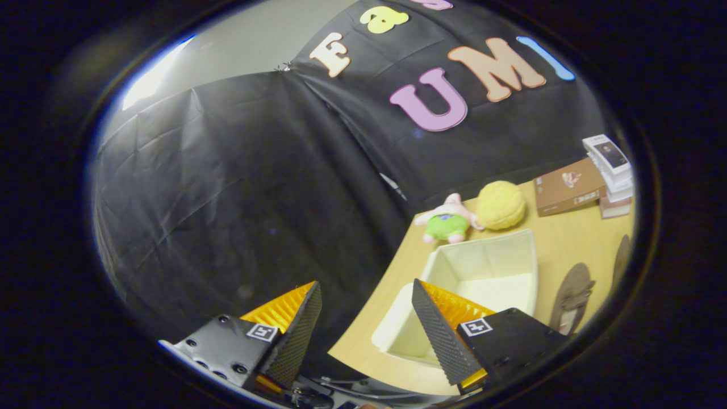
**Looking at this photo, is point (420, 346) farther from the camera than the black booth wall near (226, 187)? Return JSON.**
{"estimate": false}

